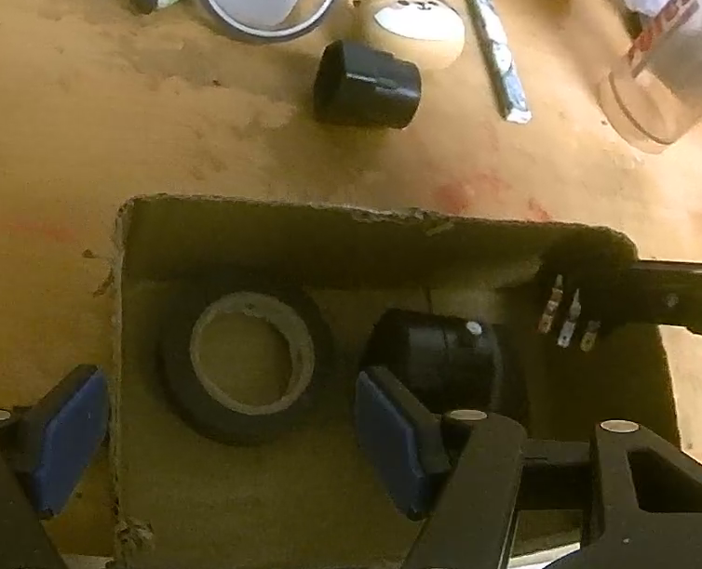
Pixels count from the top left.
(1) Is the cardboard box at [379, 228] at less than 20 centimetres from the camera? Answer yes or no.
Solution: No
(2) does the camera sit more than 20 centimetres from the point at [251, 514]
Answer yes or no.
Solution: Yes
(3) Range to the point at [23, 350]?
Solution: 26.2 centimetres
(4) Judging from the image, how far is the cardboard box at [379, 228] from the point at [23, 350]?
Solution: 15.4 centimetres
